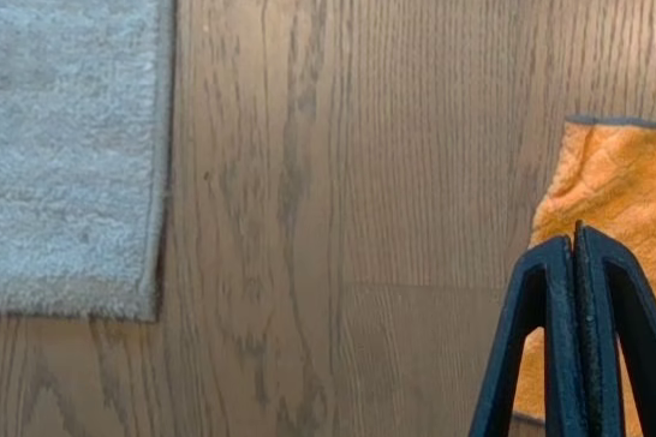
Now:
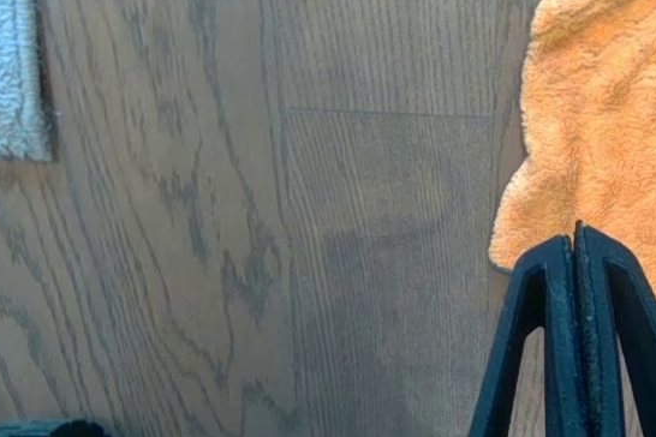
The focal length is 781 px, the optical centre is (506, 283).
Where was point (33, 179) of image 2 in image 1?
[135, 337]
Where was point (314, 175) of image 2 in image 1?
[360, 335]
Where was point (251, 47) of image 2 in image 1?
[322, 237]
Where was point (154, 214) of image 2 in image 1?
[228, 366]
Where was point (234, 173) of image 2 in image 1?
[298, 333]
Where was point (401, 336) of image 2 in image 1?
out of view
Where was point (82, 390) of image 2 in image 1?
out of view
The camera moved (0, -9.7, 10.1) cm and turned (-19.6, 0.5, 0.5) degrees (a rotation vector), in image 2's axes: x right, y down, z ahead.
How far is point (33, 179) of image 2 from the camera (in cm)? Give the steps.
In image 1: (135, 337)
Lens distortion: small
With the camera's turn undone = (135, 337) rotated by (19.6, -0.5, -0.5) degrees = (113, 67)
Shift in y = 67 - 179 = -112 px
Pixels from centre = 67 - 283 = -216 px
Depth = (focal length · move down - pixels from centre · move ahead) / shift = (781 · (-9.7) - (-216) · 10.1) / (-112) = (-7575.7 - (-2181.6)) / (-112) = -5394.1 / (-112) = 48.2 cm
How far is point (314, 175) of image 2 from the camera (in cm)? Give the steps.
In image 1: (360, 335)
Lens distortion: small
With the camera's turn undone = (360, 335) rotated by (19.6, -0.5, -0.5) degrees = (347, 63)
Shift in y = 63 - 175 = -112 px
Pixels from centre = 63 - 283 = -220 px
Depth = (focal length · move down - pixels from centre · move ahead) / shift = (781 · (-9.7) - (-220) · 10.1) / (-112) = (-7575.7 - (-2222)) / (-112) = -5353.7 / (-112) = 47.8 cm
